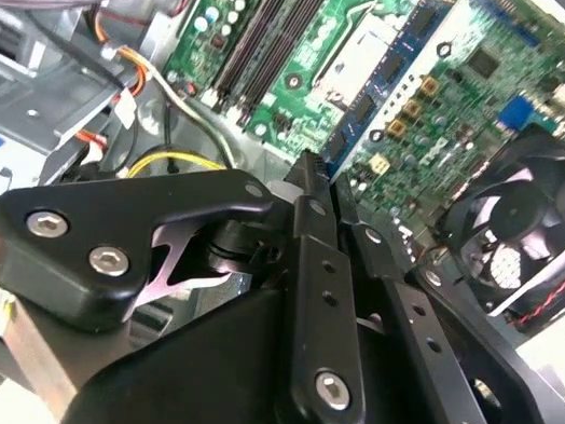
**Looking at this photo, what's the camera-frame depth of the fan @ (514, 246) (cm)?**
24.0

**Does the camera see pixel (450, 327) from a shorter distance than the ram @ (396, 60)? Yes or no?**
yes

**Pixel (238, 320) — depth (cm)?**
7.7

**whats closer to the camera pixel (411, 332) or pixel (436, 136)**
pixel (411, 332)

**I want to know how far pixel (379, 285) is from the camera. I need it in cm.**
9.9

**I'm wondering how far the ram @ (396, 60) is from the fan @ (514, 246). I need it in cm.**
14.6

